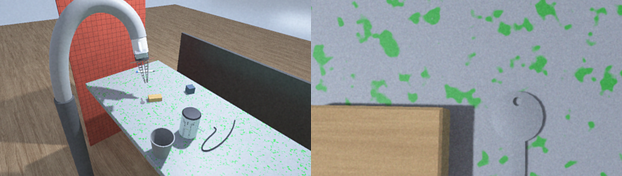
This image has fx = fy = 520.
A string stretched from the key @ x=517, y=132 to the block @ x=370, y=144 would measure 6.5 cm.
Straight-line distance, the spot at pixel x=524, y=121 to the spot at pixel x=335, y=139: 8.3 cm.
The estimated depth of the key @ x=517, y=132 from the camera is 23.4 cm.
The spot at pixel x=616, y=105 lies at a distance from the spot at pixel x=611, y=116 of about 0.5 cm.
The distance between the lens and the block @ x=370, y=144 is 22.1 cm.
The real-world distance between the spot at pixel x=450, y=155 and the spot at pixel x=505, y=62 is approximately 5.0 cm.
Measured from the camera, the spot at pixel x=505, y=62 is 24.1 cm away.
